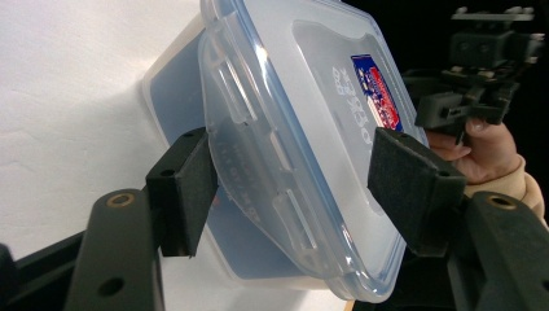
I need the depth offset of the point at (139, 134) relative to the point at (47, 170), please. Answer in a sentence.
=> The point at (139, 134) is farther by 2.8cm.
